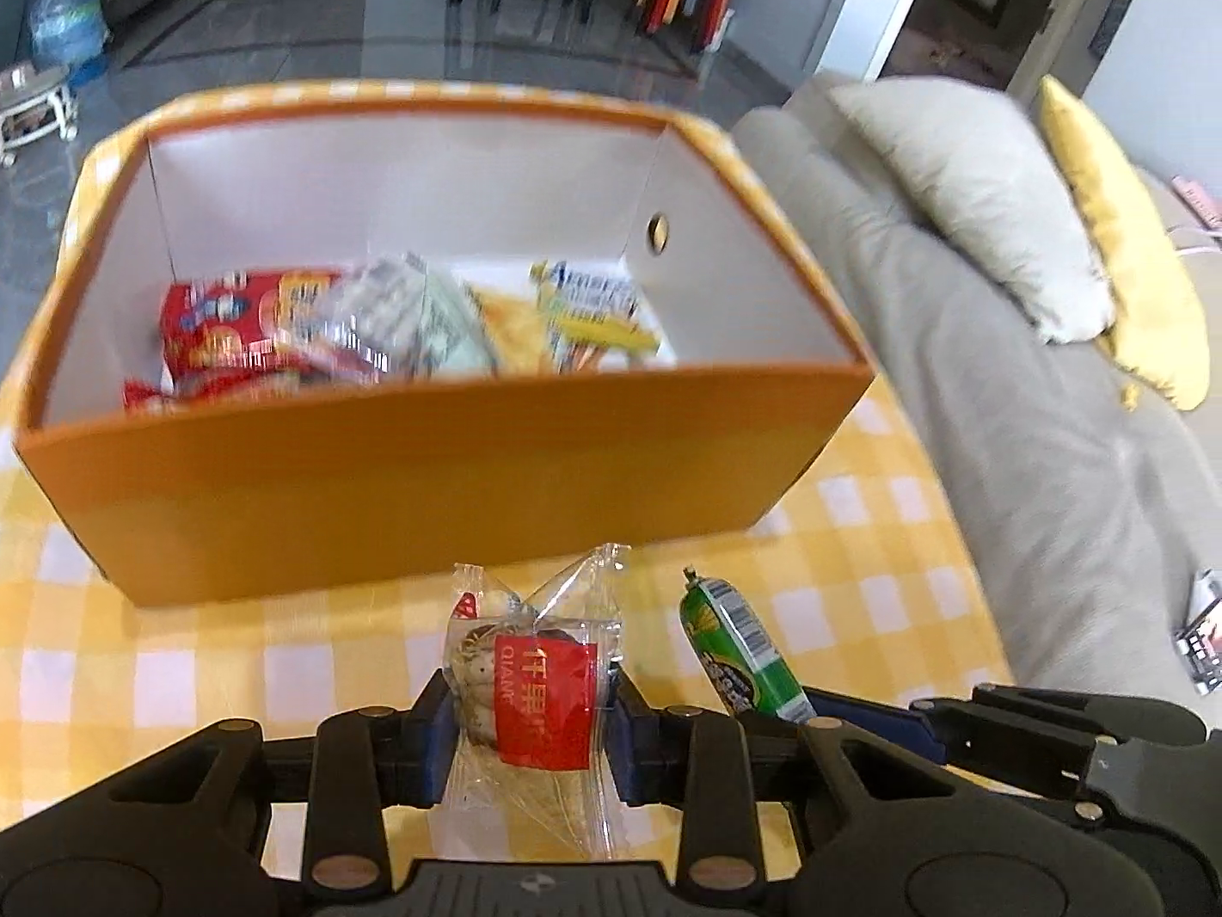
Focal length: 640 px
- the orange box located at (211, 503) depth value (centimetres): 18.6
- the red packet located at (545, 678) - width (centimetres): 2.0
